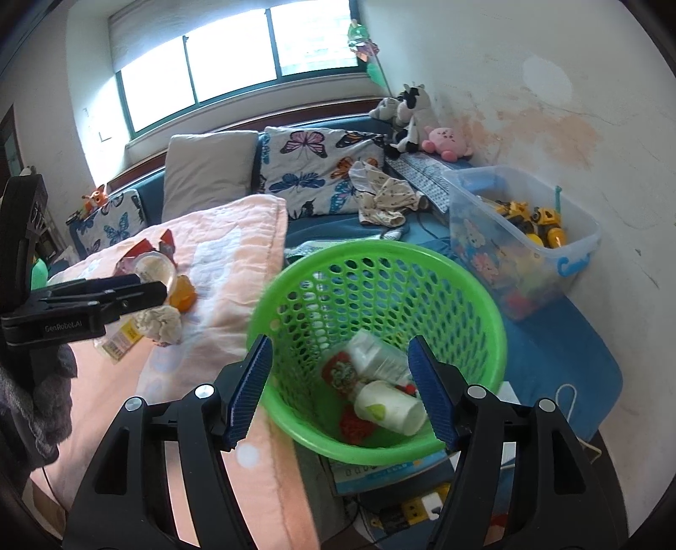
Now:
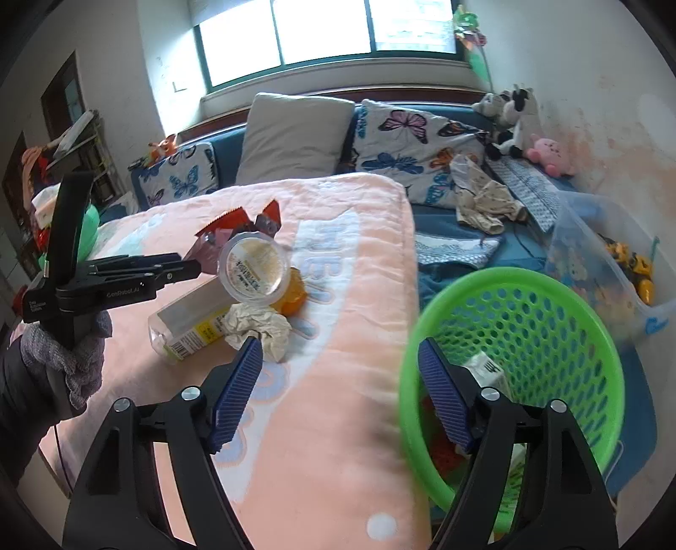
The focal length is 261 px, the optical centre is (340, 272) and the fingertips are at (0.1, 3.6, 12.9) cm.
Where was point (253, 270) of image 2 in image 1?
[152, 278]
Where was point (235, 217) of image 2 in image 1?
[141, 246]
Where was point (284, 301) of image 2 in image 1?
[178, 300]
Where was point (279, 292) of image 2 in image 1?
[170, 292]
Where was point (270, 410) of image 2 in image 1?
[171, 377]
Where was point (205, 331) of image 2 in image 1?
[129, 331]
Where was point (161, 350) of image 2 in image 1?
[103, 352]
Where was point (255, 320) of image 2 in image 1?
[155, 311]
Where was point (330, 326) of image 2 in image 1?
[210, 312]
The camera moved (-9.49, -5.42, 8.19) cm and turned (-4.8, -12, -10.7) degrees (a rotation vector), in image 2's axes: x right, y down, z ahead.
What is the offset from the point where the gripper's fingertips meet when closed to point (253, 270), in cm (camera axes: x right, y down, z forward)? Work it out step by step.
In image 1: (152, 278)
Lens distortion: too large to triangulate
Depth ≈ 22.7 cm
Right of the camera ≈ -7.8 cm
Down from the camera ≈ -0.2 cm
From the fingertips = (right, down, depth) − fingertips = (-7.8, -0.2, 22.7) − (0.1, 3.6, 12.9) = (-7.9, -3.8, 9.8) cm
Between the fingers? no
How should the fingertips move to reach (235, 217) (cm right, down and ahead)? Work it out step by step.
In image 1: (141, 246)
Lens distortion: too large to triangulate
Depth ≈ 27.0 cm
Right of the camera ≈ -11.7 cm
Down from the camera ≈ -6.2 cm
From the fingertips = (right, down, depth) − fingertips = (-11.7, -6.2, 27.0) − (0.1, 3.6, 12.9) = (-11.8, -9.8, 14.1) cm
Between the fingers? no
